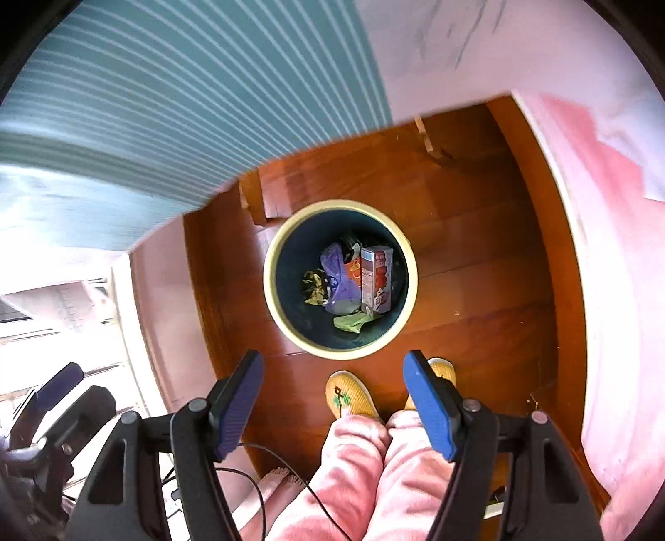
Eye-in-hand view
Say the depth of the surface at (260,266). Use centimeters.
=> 71.2 centimeters
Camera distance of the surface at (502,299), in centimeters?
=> 52.3 centimeters
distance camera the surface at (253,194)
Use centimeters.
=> 45.6 centimeters
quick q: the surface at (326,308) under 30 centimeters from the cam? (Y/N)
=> N
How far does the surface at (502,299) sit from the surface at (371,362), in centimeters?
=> 37.3 centimeters
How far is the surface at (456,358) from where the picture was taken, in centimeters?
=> 56.7 centimeters
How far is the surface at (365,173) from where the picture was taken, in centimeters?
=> 59.9 centimeters
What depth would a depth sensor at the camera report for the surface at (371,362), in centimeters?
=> 63.6 centimeters
